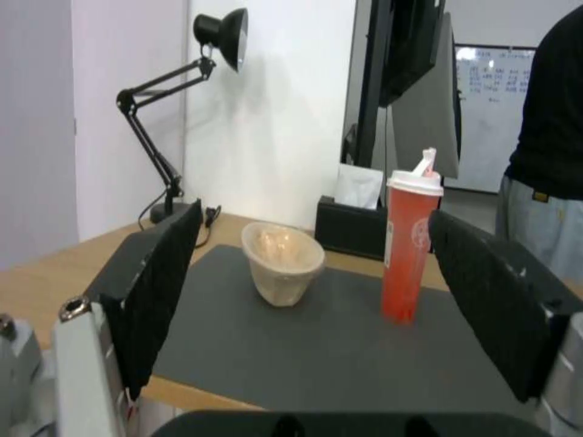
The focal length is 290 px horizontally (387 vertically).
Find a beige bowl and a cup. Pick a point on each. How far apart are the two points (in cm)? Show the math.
Beige bowl: pixel (284, 277), depth ≈ 44.4 cm
Cup: pixel (413, 193), depth ≈ 45.1 cm
Difference across the image ≈ 22.1 cm
Depth difference = 45.1 − 44.4 = 0.7 cm
Total distance = √(difference across the image² + depth difference²) = √(22.1² + 0.7²) = 22.1 cm
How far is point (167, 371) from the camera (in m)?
0.342
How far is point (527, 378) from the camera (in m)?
0.080
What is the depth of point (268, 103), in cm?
93.7
